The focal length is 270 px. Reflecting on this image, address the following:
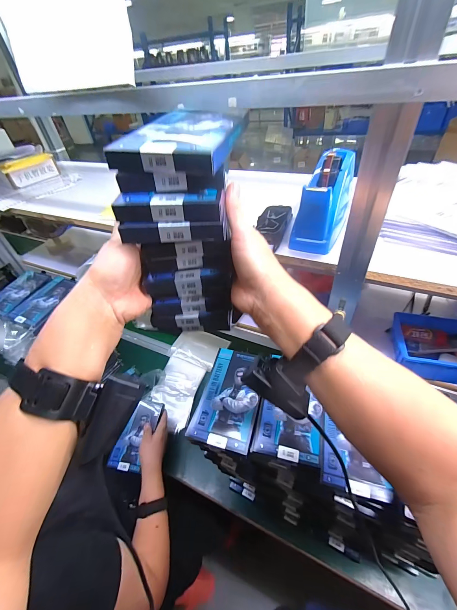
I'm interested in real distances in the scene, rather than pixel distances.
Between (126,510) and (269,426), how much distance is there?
404mm

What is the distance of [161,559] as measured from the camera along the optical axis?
523mm

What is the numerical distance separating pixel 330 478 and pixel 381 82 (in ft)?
1.482

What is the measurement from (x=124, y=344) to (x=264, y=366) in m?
0.759

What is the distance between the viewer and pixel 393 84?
0.760ft

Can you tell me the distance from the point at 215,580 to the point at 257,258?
1250mm

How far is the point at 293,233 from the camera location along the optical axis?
0.457 m

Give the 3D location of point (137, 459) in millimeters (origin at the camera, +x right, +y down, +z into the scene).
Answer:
(-215, 366, 639)

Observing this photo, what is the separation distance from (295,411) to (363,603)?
3.131ft

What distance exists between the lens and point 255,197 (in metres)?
0.541

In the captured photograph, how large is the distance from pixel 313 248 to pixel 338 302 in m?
0.098

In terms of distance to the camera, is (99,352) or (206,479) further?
(206,479)

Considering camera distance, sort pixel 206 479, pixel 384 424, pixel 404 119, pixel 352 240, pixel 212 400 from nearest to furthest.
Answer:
1. pixel 384 424
2. pixel 404 119
3. pixel 352 240
4. pixel 212 400
5. pixel 206 479

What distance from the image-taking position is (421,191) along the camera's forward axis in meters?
0.551

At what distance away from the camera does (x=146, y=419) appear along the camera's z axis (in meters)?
0.693

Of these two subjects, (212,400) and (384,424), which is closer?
(384,424)

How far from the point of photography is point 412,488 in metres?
0.208

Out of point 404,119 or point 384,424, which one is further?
point 404,119

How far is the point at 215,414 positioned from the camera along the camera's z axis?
431mm

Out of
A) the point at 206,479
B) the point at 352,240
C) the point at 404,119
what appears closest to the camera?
the point at 404,119

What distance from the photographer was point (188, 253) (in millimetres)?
290

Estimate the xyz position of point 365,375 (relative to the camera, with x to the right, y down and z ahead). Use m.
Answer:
(0.114, 0.058, 0.222)

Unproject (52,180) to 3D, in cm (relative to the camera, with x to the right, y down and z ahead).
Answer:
(-59.9, -42.3, 91.6)
